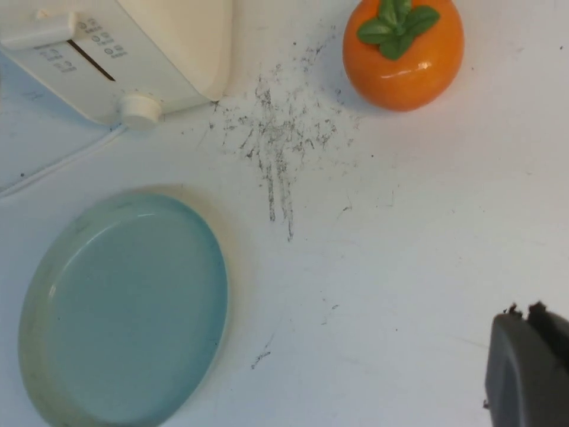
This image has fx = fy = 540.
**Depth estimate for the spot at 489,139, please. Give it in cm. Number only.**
38.8

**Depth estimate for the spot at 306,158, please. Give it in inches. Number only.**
17.3

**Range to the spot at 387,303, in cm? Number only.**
37.6

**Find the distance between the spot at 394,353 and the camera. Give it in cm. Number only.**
36.2

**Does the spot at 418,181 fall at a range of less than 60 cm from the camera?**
Yes

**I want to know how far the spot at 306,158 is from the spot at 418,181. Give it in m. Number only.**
0.094

